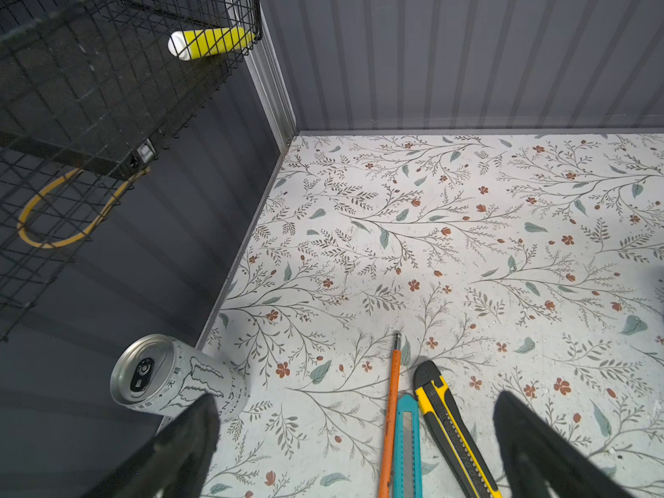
Which side edge, right or left, would the yellow cutter near (447, 426) leave the frame through if it took the longest horizontal path out? Return JSON. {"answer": "left"}
Would it be wrong to say the gripper is to the right of the yellow cutter near (447, 426) in the wrist camera image? Return JSON. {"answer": "yes"}
